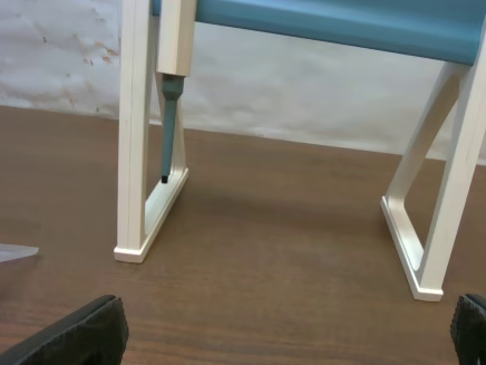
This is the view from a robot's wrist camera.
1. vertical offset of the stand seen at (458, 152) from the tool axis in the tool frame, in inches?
down by 1.9
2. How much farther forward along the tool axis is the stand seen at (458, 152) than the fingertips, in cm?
21.6
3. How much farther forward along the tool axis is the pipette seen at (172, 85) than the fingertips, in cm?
19.4
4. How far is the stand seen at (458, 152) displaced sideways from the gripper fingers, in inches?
right by 5.5
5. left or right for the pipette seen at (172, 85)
left
